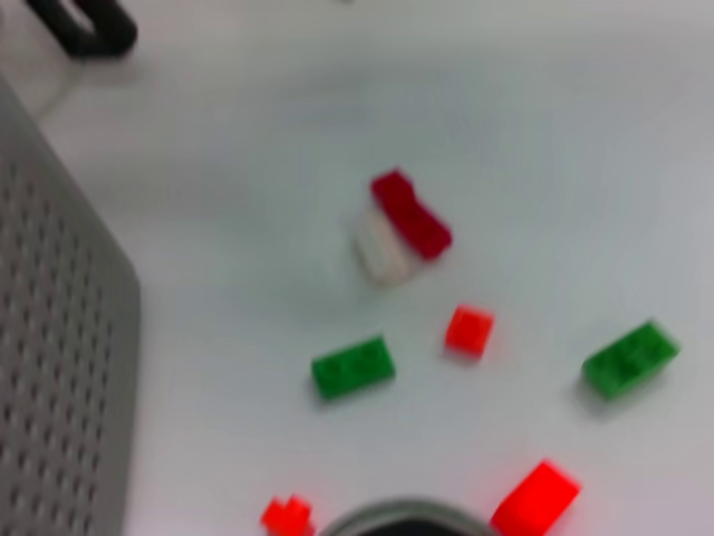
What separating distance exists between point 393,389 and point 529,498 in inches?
2.61

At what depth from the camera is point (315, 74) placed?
37.1 centimetres

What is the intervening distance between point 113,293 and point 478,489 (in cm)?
15.5

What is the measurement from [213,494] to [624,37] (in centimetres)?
29.8

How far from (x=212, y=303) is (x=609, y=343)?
168 mm

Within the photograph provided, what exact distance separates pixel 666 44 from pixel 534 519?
25.3 cm

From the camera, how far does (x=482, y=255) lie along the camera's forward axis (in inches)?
11.74

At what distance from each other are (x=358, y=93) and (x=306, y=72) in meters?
0.035

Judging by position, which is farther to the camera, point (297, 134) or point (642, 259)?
point (297, 134)

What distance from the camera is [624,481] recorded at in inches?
9.55

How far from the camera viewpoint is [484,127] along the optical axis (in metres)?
0.336

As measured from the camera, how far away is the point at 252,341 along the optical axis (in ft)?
0.954

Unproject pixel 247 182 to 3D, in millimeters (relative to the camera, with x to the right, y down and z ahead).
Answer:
(-51, -45, 338)

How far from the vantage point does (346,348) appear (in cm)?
27.1

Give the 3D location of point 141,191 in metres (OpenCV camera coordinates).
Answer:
(-0.105, -0.041, 0.344)

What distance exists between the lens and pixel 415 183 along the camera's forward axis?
12.74 inches

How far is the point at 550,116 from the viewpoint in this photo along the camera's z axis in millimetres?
334

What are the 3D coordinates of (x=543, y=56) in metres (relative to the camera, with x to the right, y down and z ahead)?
(0.101, -0.112, 0.355)

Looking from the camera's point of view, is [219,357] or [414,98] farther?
[414,98]

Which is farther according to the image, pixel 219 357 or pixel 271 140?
pixel 271 140

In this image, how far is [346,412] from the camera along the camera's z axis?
0.882ft
